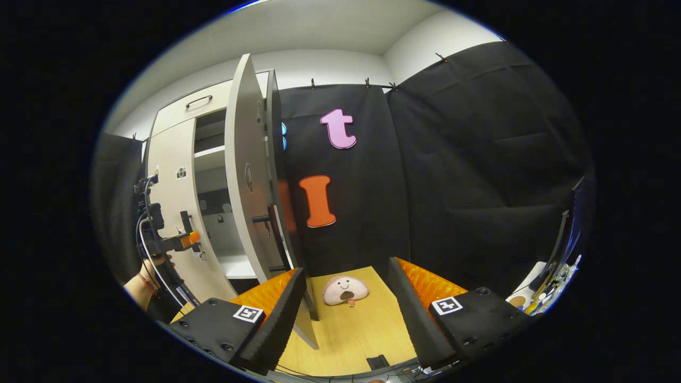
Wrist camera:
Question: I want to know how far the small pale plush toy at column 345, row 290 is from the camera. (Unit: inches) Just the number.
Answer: 25.6

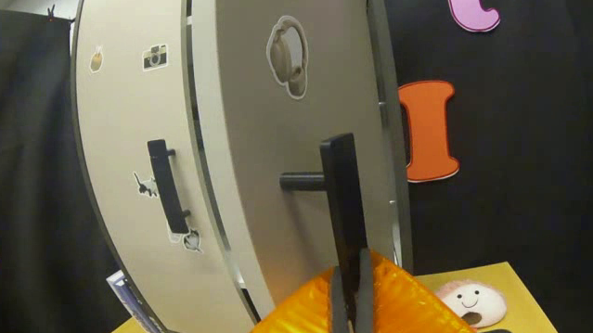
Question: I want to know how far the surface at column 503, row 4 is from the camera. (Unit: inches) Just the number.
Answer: 20.8

